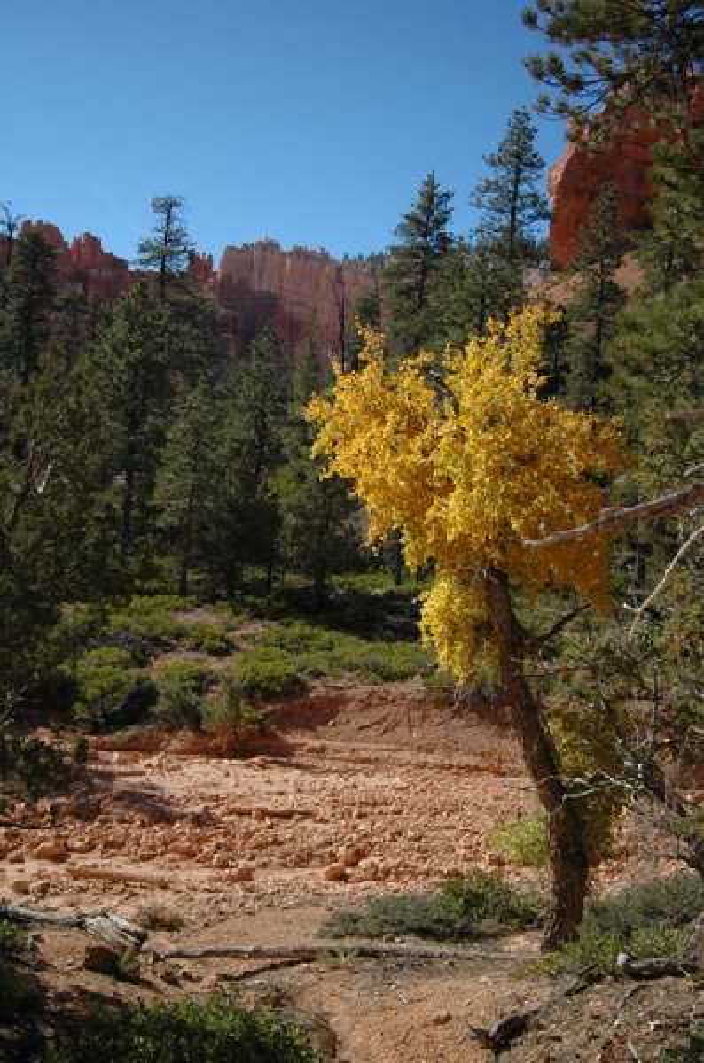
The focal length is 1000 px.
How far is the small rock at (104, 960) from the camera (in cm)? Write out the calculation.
Endpoints: (83, 959), (120, 959)
Physical size ~ 30.8 cm
Size in pixels = 120 - 83 = 37 px
Depth = focal length * physical size / size in pixels = 1000 * 30.8 / 37 = 832.4 cm
